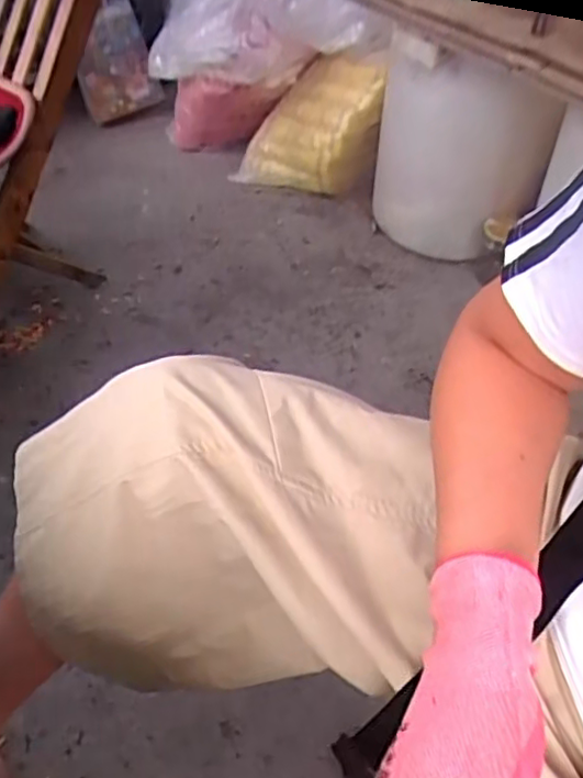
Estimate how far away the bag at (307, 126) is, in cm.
149.7
